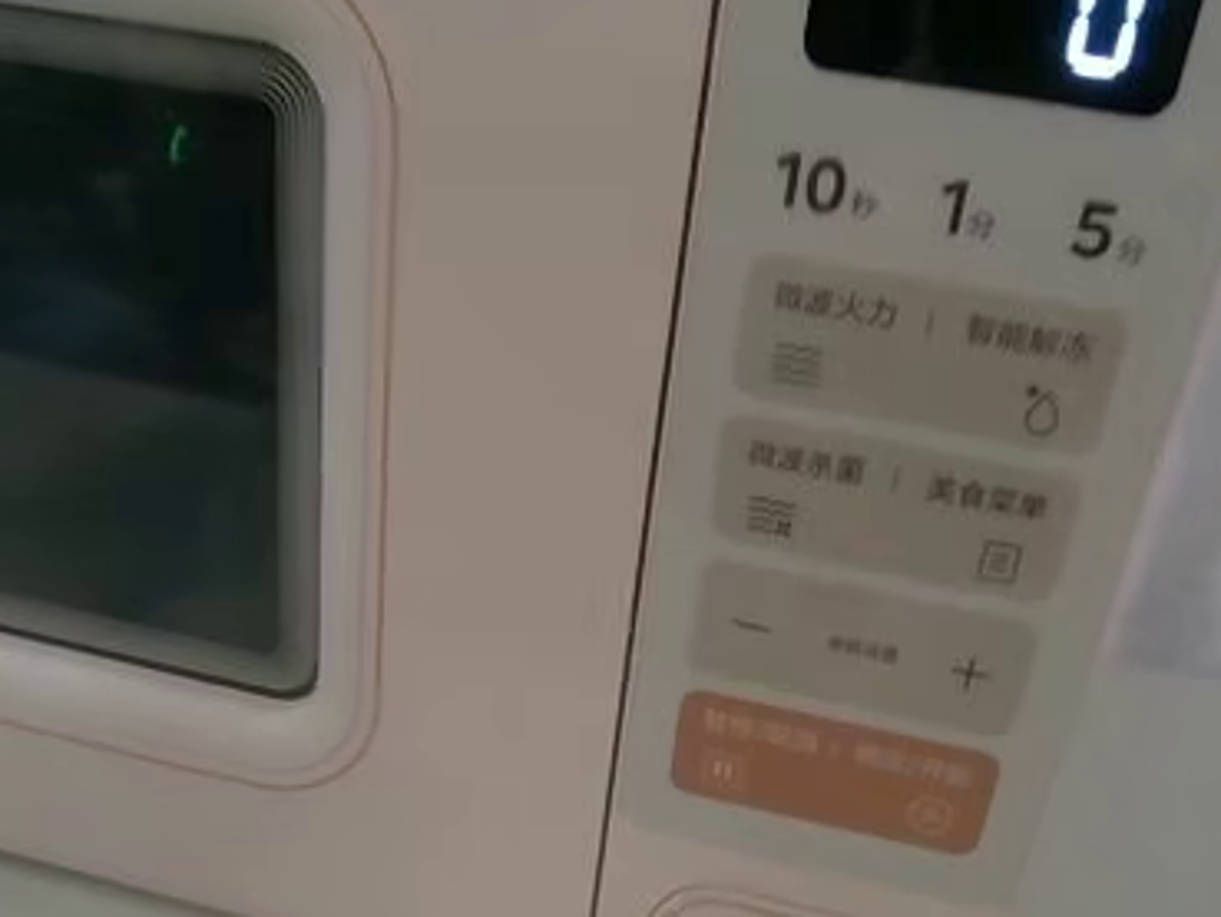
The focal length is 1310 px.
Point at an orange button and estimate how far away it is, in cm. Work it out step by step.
Location: (835, 772)
Opposite edges: (675, 737), (988, 808)
Size in the image = √((988 − 675)² + (808 − 737)²) = 321 px
Actual size ≈ 5.8 cm
Distance from the camera = focal length × actual size ÷ size in the image = 1310 × 5.8 ÷ 321 = 23.7 cm
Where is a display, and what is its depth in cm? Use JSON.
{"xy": [1004, 4], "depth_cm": 17.9}
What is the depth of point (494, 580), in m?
0.240
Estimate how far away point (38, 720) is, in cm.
28.4
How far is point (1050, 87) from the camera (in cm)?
18.2
